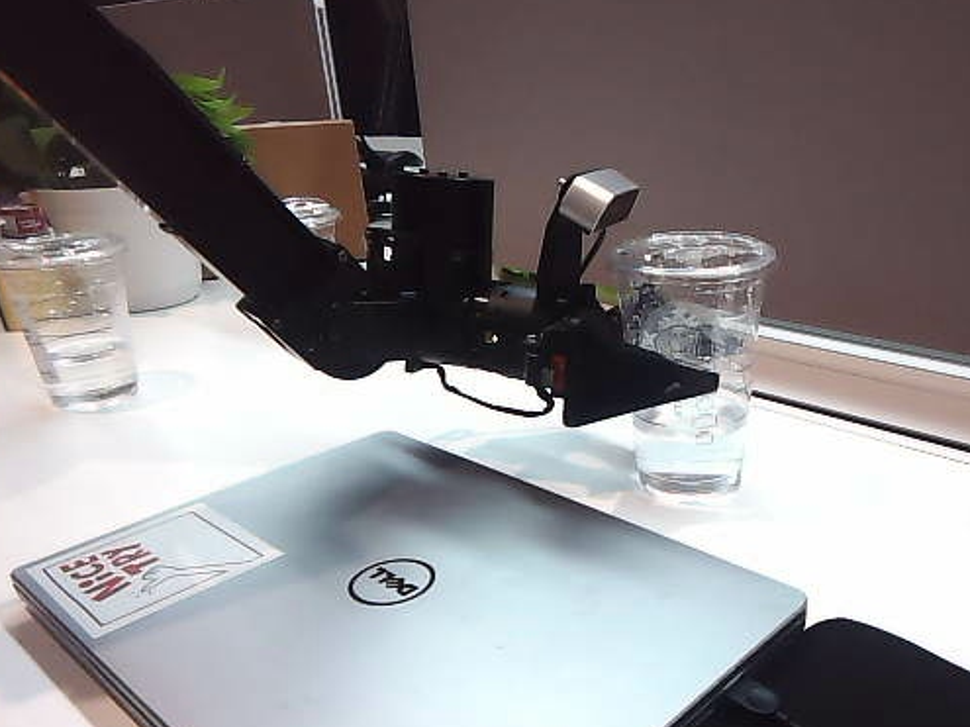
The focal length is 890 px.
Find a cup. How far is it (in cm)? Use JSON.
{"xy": [698, 316], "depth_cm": 48.0}
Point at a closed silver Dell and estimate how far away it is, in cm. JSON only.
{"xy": [396, 622], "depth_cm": 39.3}
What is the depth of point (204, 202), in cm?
44.4
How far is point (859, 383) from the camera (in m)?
0.71
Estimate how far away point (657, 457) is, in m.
0.53
